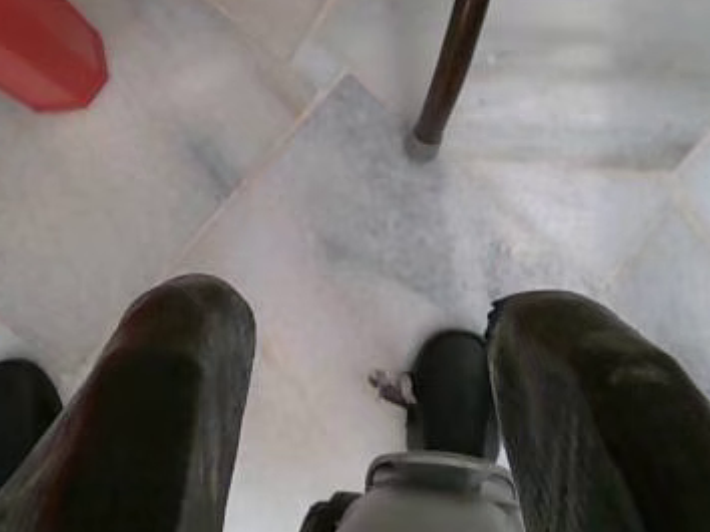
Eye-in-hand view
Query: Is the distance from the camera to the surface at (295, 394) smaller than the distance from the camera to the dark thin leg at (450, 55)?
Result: No.
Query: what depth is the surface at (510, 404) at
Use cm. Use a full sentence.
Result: The camera is separated from the surface at (510, 404) by 9.7 centimetres.
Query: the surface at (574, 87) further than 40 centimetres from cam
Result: Yes.
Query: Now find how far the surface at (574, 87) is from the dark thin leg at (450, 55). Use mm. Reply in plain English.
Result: Straight-line distance, the dark thin leg at (450, 55) to the surface at (574, 87): 170 millimetres.
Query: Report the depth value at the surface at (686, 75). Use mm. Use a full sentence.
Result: Measured from the camera, the surface at (686, 75) is 667 millimetres away.
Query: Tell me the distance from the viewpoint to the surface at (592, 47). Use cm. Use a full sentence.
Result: From the lens, the surface at (592, 47) is about 66.6 centimetres away.
